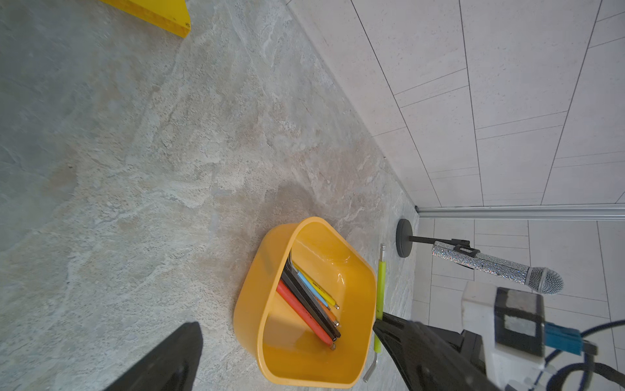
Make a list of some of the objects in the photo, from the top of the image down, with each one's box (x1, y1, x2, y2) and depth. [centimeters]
1. yellow plastic bin: [234, 217, 376, 388], 29.1 cm
2. black microphone stand: [396, 219, 471, 258], 65.8 cm
3. red pen: [276, 280, 335, 350], 28.3 cm

